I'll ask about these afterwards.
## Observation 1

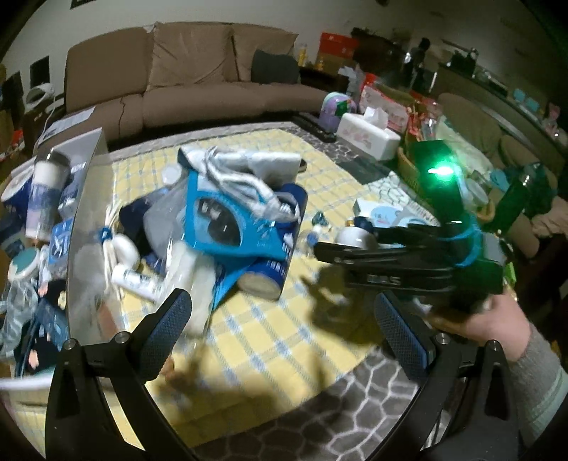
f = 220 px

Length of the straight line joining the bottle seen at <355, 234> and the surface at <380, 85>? 66 cm
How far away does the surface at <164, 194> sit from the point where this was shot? 22 cm
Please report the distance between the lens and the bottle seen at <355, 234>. 21 cm
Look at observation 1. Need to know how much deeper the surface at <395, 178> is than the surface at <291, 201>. 23 cm
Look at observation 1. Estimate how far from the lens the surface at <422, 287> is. 11 cm
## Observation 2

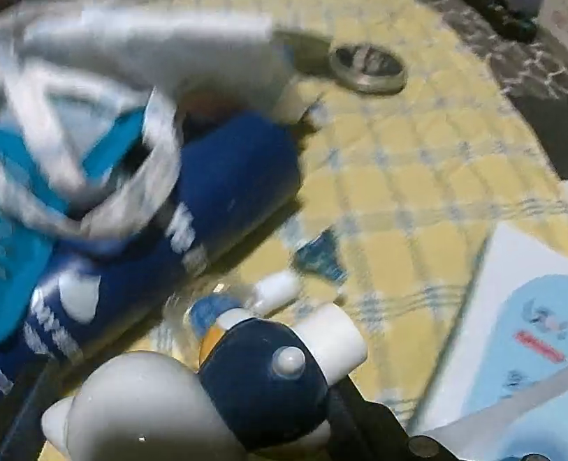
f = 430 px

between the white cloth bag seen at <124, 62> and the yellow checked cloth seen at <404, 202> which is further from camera The yellow checked cloth
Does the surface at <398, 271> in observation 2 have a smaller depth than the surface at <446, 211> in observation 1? Nope
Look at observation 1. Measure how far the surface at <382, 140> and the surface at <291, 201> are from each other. 39 cm
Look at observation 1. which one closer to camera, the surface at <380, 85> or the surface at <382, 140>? The surface at <382, 140>
